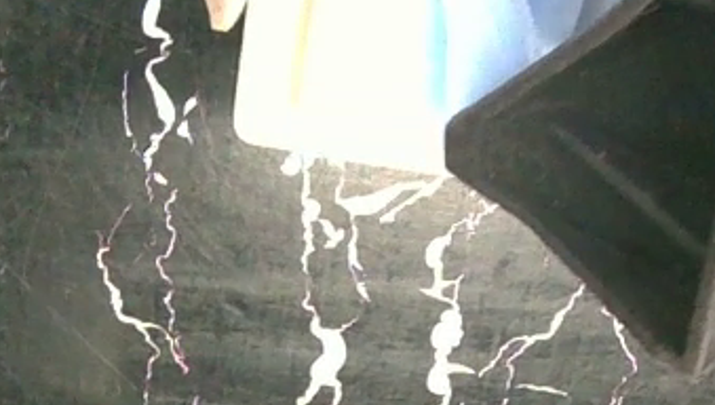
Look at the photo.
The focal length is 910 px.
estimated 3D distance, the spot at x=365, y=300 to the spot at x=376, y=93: 2 inches
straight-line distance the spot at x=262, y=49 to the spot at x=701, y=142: 4 inches
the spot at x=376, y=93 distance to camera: 9 inches
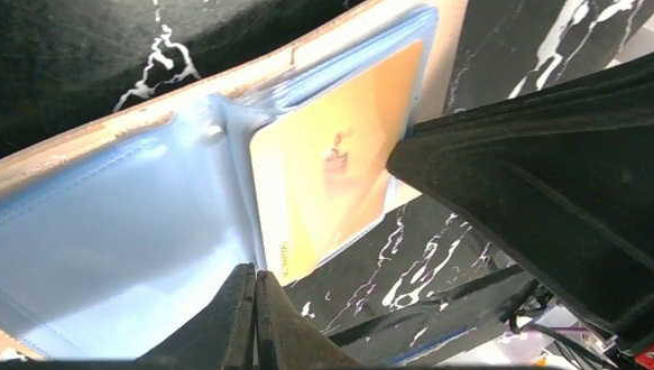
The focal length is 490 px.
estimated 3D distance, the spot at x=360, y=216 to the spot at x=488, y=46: 3 inches
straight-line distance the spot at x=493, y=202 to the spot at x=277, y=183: 3 inches
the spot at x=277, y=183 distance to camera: 5 inches
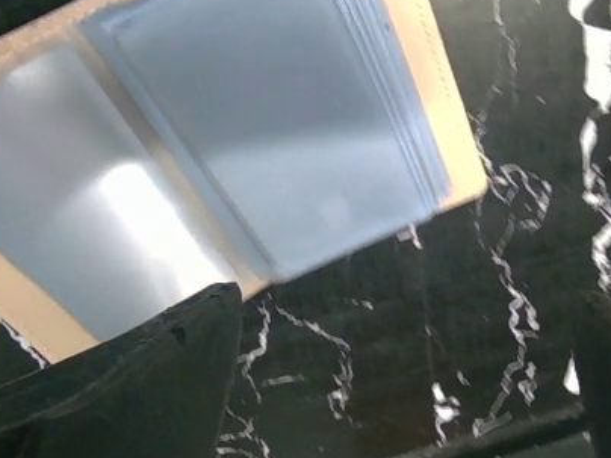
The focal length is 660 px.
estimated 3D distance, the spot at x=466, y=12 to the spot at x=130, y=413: 6 inches
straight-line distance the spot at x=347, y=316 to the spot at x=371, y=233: 2 inches
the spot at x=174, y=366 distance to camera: 4 inches
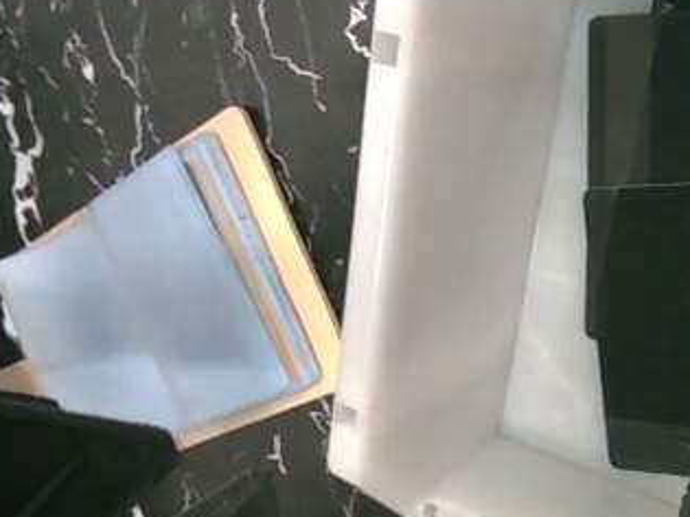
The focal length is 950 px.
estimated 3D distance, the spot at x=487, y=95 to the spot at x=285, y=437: 7 inches
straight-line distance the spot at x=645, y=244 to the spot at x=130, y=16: 8 inches
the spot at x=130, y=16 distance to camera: 15 inches
